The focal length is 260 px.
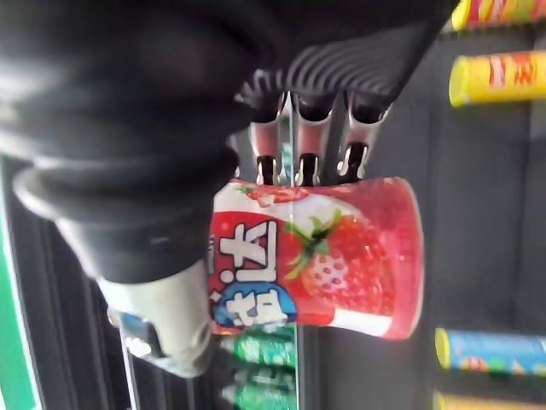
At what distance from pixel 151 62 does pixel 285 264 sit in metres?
0.074

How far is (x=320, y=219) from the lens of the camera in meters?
0.098

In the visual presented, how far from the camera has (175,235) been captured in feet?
0.198

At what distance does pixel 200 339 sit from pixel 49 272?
2.787 ft

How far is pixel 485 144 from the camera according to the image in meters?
0.533

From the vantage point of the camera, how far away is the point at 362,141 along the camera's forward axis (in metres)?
0.132

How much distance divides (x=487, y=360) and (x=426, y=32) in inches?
22.47

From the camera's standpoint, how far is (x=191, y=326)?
7.3cm

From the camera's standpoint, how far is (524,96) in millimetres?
392

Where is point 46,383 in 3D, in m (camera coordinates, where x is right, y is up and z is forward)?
(-0.604, -0.464, 0.689)

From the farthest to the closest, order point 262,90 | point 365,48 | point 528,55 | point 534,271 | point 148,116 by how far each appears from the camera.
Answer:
point 534,271, point 528,55, point 262,90, point 365,48, point 148,116

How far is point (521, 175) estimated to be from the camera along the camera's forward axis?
509mm

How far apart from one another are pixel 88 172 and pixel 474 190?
0.696m

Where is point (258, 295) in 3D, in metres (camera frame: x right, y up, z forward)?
(-0.003, -0.030, 0.097)

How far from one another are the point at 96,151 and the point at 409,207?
0.314ft

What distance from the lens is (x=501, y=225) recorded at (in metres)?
0.534

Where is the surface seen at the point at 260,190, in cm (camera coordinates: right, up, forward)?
(-0.2, 1.0, 10.8)

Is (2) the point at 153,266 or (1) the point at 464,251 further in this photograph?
(1) the point at 464,251

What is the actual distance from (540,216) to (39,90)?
70.2cm

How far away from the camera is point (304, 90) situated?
0.265 ft

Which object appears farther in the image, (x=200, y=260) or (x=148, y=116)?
(x=200, y=260)

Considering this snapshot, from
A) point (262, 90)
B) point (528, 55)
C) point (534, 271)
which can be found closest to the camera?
point (262, 90)
